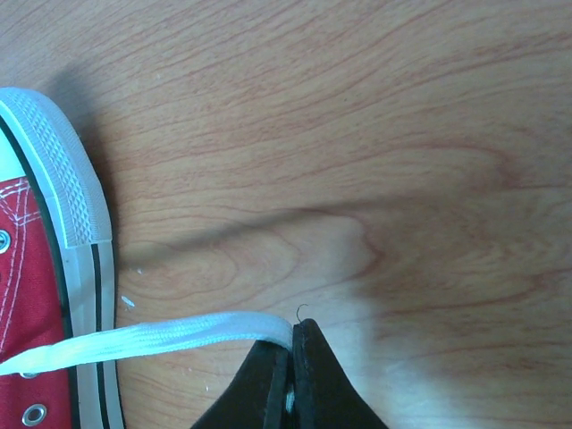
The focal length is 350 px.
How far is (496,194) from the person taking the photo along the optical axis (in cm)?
9.4

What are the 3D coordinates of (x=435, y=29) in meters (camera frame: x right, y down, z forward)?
(0.043, -0.053, 0.099)

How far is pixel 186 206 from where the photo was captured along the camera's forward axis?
15.3 cm

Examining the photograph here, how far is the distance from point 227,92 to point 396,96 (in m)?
0.07

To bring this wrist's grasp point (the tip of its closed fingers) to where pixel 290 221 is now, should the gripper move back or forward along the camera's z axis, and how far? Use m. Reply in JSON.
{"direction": "forward", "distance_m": 0.031}

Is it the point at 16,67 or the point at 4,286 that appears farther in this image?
the point at 16,67

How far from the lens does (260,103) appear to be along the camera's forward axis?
0.13 m

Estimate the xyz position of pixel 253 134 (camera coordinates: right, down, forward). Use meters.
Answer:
(-0.013, -0.030, 0.133)

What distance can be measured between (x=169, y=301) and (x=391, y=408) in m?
0.10

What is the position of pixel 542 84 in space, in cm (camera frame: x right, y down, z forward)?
(6.5, -3.3, 8.8)

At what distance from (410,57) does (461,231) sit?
0.05m

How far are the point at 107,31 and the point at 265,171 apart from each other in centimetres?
12.0

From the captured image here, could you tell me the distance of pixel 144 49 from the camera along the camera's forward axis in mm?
161

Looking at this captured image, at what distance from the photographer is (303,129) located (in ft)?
0.40

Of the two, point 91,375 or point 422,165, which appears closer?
point 422,165

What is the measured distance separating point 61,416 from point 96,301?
0.05m

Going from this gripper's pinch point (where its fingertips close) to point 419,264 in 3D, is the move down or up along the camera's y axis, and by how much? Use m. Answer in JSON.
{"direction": "up", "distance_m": 0.018}

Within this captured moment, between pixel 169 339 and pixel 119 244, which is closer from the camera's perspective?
pixel 169 339

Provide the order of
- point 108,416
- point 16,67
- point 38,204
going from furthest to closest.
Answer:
point 16,67
point 108,416
point 38,204

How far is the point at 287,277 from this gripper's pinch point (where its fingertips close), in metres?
0.04

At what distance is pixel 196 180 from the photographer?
149 mm

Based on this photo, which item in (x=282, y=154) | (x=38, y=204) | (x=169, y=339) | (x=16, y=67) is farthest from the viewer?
(x=16, y=67)

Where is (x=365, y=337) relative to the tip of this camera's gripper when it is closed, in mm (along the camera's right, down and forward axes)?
(25, 7, 19)

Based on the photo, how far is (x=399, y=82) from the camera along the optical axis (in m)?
0.10

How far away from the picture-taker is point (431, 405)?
10.5cm

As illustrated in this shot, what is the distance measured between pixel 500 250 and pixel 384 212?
0.109 ft

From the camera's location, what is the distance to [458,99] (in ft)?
0.32
